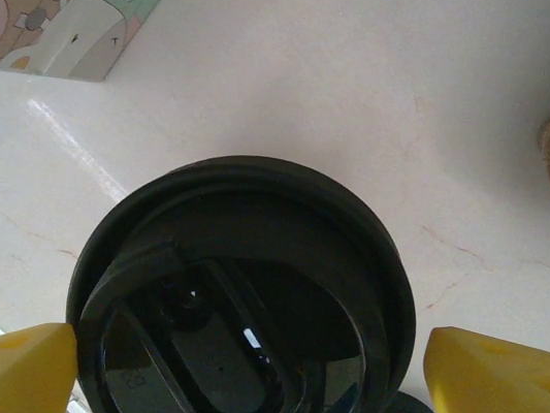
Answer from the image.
<question>From the fingertips, how would one move along the gripper's axes to arrive at the takeout coffee seen at x=243, y=308 in inches?</question>
<answer>left: 0.1 inches; up: 0.6 inches; back: 0.2 inches</answer>
